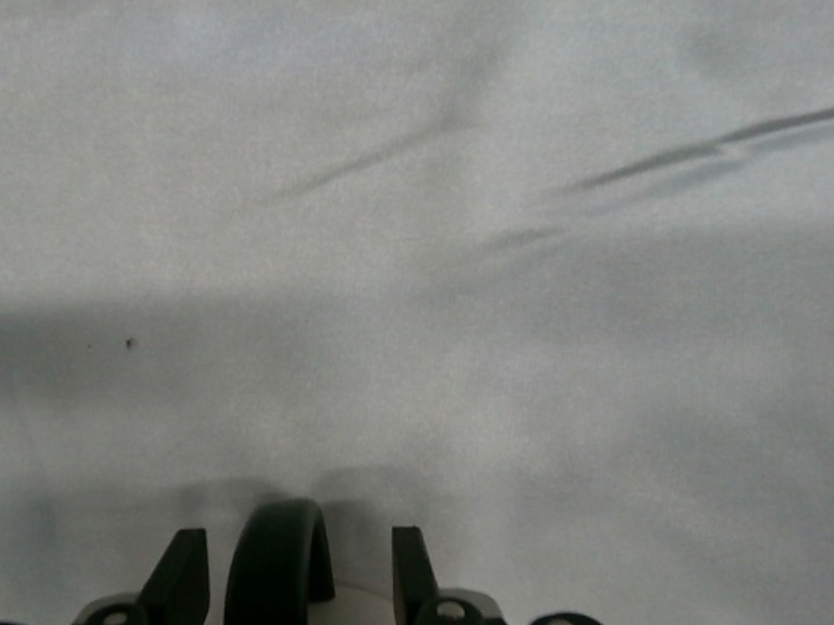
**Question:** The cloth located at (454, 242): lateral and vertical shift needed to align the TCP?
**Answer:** 0.044 metres right, 0.083 metres up

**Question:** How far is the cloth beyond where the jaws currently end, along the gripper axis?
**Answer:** around 0.021 metres

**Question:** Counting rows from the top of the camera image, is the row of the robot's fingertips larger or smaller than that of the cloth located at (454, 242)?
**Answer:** larger

